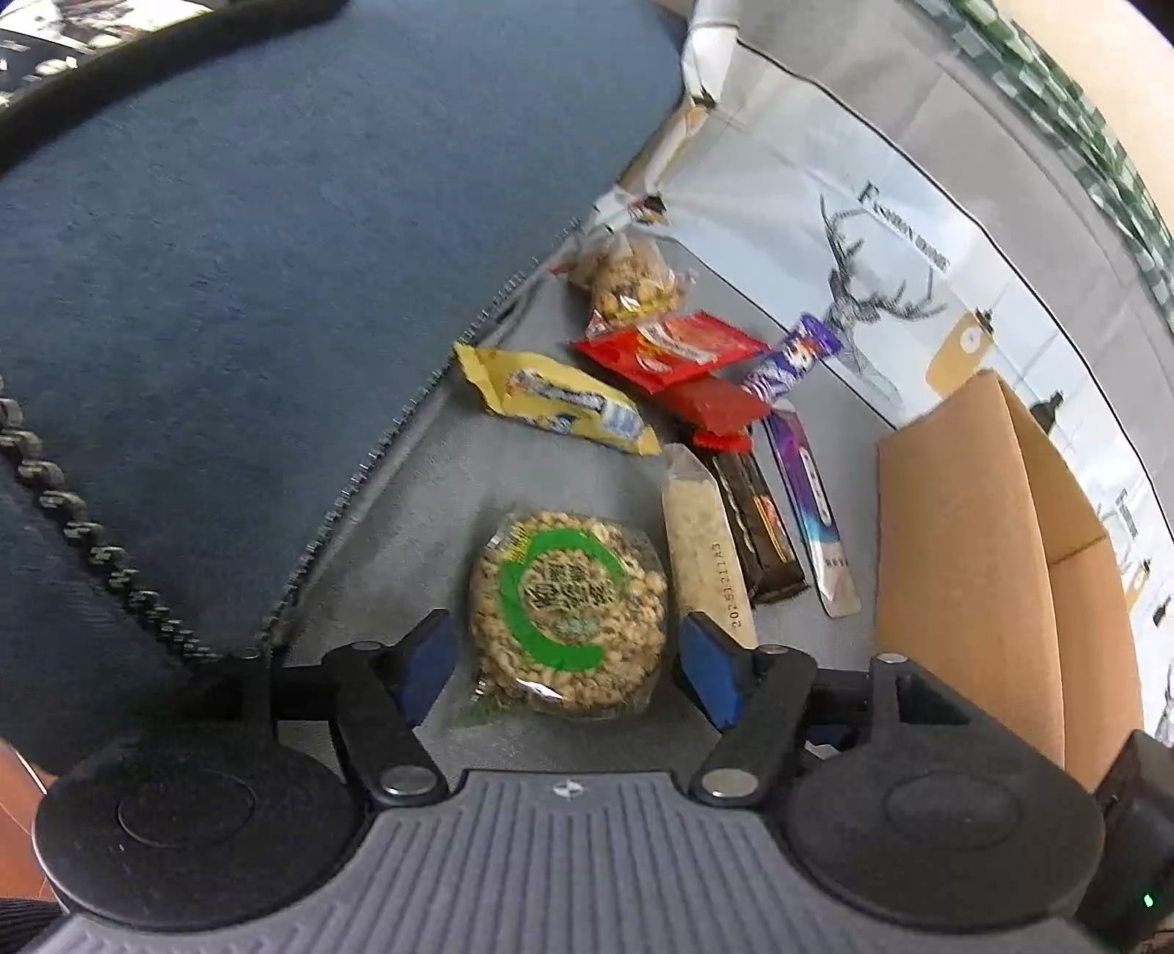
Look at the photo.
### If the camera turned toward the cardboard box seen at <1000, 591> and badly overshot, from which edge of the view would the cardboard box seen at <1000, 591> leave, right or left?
left

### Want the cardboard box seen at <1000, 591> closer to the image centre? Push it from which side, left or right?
right

